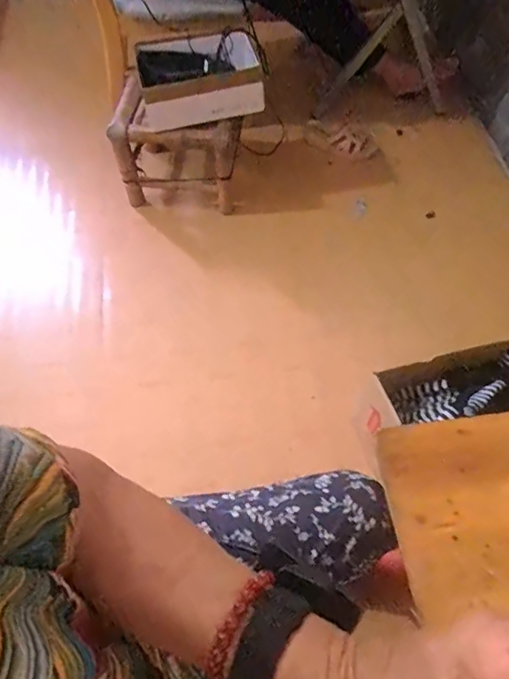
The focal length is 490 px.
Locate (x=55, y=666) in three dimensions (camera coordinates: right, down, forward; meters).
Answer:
(-0.092, 0.151, 0.227)

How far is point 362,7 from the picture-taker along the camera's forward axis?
1262mm

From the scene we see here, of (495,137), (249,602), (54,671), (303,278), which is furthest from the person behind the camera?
(495,137)

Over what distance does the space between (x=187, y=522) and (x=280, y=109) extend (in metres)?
1.323

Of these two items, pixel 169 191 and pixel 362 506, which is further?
pixel 169 191

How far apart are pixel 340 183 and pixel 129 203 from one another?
588 millimetres

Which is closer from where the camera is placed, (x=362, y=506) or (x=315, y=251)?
(x=362, y=506)

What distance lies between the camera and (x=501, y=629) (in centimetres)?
21.5

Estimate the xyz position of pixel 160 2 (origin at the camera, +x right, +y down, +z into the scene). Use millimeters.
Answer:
(-213, -762, 1115)

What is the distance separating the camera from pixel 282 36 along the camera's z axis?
51.98 inches

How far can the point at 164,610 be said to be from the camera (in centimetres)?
26.5

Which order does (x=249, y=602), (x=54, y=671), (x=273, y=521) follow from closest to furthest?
(x=54, y=671), (x=249, y=602), (x=273, y=521)

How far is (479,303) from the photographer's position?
1.285 meters

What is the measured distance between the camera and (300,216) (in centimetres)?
128.2

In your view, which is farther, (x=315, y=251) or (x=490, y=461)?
(x=315, y=251)

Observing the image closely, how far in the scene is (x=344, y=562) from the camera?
0.508m

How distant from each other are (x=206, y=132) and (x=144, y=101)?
0.502ft

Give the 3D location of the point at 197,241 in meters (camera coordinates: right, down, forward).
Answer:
(-0.147, -0.251, 1.260)

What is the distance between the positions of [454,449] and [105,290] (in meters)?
0.907

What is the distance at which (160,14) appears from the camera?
1.128m

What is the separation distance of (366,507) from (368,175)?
1084 millimetres

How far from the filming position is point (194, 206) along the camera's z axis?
51.14 inches

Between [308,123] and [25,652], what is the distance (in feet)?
4.570
